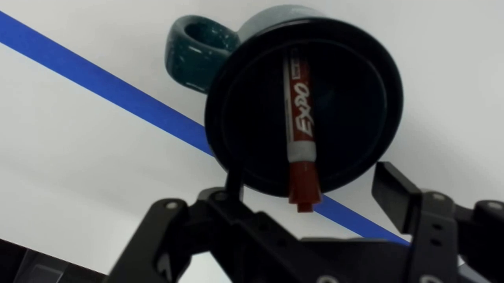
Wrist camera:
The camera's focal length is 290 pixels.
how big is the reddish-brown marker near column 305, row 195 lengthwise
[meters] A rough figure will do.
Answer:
Approximately 0.09 meters.
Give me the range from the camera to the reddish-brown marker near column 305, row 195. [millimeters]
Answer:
Looks like 152 millimeters.
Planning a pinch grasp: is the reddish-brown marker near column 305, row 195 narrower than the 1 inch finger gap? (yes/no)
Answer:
yes
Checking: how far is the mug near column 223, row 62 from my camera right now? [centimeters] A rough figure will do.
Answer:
14 centimeters.
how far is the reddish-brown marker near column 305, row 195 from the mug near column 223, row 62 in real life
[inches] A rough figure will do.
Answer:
Just about 3 inches.
